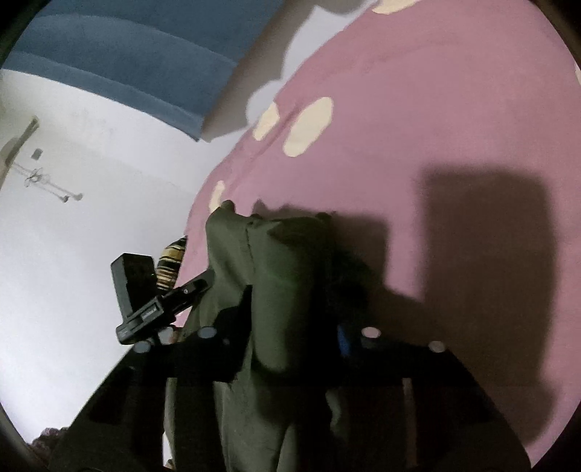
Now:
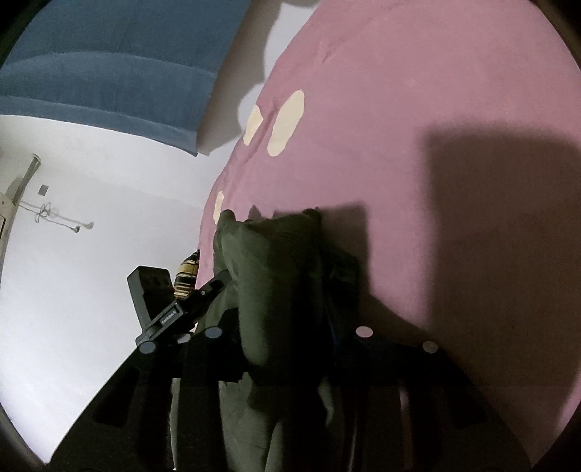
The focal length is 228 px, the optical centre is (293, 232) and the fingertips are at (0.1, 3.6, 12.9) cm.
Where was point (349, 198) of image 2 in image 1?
[372, 208]
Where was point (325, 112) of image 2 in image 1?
[355, 124]
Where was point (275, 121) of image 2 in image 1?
[294, 122]
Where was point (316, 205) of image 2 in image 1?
[333, 211]
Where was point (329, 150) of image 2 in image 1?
[359, 162]
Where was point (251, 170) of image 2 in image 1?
[261, 165]
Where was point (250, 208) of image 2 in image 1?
[255, 202]
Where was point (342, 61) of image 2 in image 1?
[381, 80]
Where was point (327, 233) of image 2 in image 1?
[340, 238]
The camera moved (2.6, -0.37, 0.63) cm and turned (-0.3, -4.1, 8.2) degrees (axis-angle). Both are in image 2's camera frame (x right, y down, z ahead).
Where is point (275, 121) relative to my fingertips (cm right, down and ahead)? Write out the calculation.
Match in image 1: (294, 122)
Lens distortion: too large to triangulate
Depth ≈ 27.0 cm
Right of the camera ≈ -2.4 cm
Down from the camera ≈ -14.4 cm
From the fingertips = (right, down, depth) - fingertips = (-2.4, -14.4, 27.0) - (0.1, 3.6, 12.9) = (-2.5, -18.0, 14.1) cm
Between the fingers? no
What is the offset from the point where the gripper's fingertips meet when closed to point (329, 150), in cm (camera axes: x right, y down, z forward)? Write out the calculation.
Match in image 1: (359, 162)
Lens distortion: small
With the camera's turn undone = (359, 162) rotated by (0.3, 4.1, -8.2) degrees = (366, 149)
Parallax in x = 366 - 329 = 37 px
Pixels from centre = 366 - 293 = 73 px
Depth = (focal length × move right - pixels from centre × move ahead) / parallax = (228 × 2.6 - 73 × 0.63) / 37 = (592.8 - 45.99) / 37 = 546.81 / 37 = 14.8 cm
Right of the camera ≈ 2.5 cm
Down from the camera ≈ -5.7 cm
From the fingertips = (right, down, depth) - fingertips = (2.5, -5.7, 14.8) - (0.1, 3.6, 12.9) = (2.4, -9.3, 1.9) cm
Between the fingers? no
